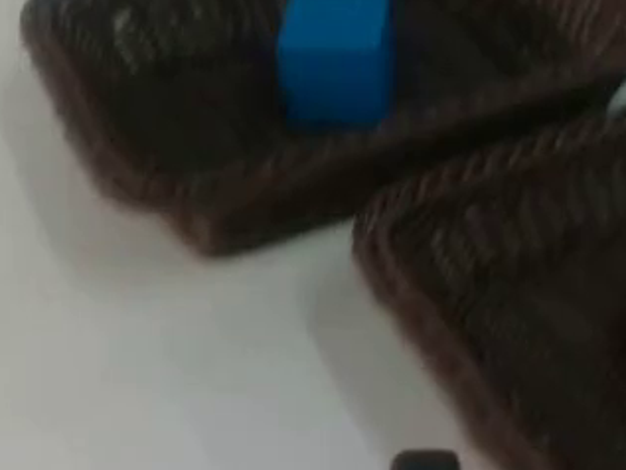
Distance from camera to pixel x=490, y=32 minus distance to pixel x=563, y=210: what is it? -> 4.8 inches.
Based on this photo, what's the distance between pixel x=431, y=391 and pixel x=259, y=459? -> Best guess: 3.0 inches.
Estimate depth: pixel x=563, y=273. -> Its depth is about 20.8 inches.
I'd like to know the distance between pixel x=563, y=273 and pixel x=508, y=222. -> I get 1.3 inches.
What is the Euclidean distance between pixel x=447, y=316 and pixel x=563, y=210? -> My estimate is 3.0 inches.
Give me the range from the camera to pixel x=431, y=391. -> 19.9 inches.
depth of pixel x=508, y=222 -> I'd estimate 20.6 inches.
What's the distance from my viewpoint to pixel x=259, y=459? -> Its depth is about 19.3 inches.
